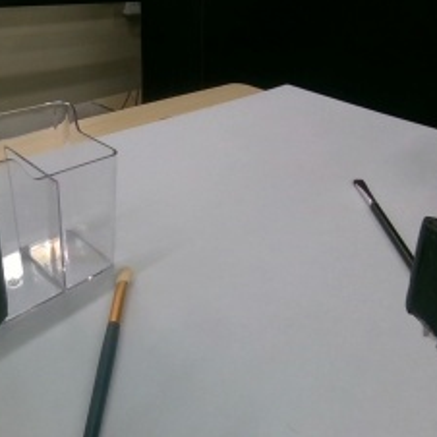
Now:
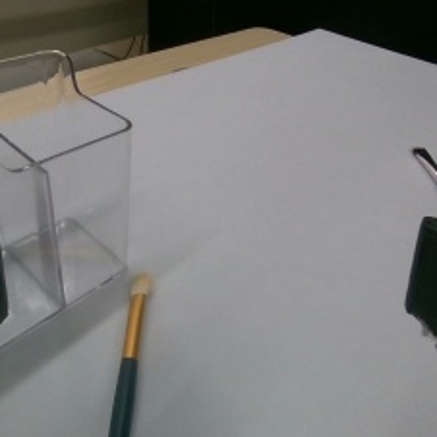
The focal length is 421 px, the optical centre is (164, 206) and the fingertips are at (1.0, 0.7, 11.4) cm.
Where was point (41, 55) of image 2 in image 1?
[52, 105]
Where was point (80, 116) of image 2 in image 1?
[80, 148]
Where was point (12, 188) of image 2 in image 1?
[32, 193]
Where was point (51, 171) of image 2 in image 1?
[59, 181]
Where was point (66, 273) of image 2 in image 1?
[67, 264]
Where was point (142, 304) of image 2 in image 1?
[124, 288]
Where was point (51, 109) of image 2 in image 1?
[59, 147]
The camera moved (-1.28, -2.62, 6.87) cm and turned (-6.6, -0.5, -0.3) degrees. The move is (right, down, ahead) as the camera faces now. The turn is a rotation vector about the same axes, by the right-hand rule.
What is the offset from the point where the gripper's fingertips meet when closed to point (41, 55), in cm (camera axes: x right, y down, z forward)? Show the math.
In image 1: (52, 105)
Lens distortion: small, but the parallax is too slight for a reliable depth
Depth ≈ 19.0 cm
Right of the camera = (x − centre x) × depth / focal length = (41 − 164) × 19.0 / 421 = -5.6 cm
Down from the camera = (y − centre y) × depth / focal length = (55 − 206) × 19.0 / 421 = -6.8 cm
Offset = (right, down, depth) − fingertips = (-5.6, -6.8, 19.0) − (1.0, 0.7, 11.4) = (-6.6, -7.5, 7.6) cm
Would closing now pinch that exact spot? no
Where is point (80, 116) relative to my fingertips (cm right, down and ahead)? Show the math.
In image 1: (80, 148)
Lens distortion: small
Without the rotation = (80, 148) rotated by (6.6, 0.5, 0.3) degrees = (82, 97)
Shift in y = 97 − 116 = -19 px
Pixels from centre = 97 − 206 = -109 px
Depth = (focal length × move down − pixels from centre × move ahead) / shift = (421 × (-2.62) − (-109) × 6.87) / (-19) = (-1103.02 − (-748.83)) / (-19) = -354.19 / (-19) = 18.6 cm
Right of the camera = (x − centre x) × depth / focal length = (80 − 164) × 18.6 / 421 = -3.7 cm
Down from the camera = (y − centre y) × depth / focal length = (116 − 206) × 18.6 / 421 = -4.0 cm
Offset = (right, down, depth) − fingertips = (-3.7, -4.0, 18.6) − (1.0, 0.7, 11.4) = (-4.7, -4.7, 7.2) cm
Would closing now pinch that exact spot? no
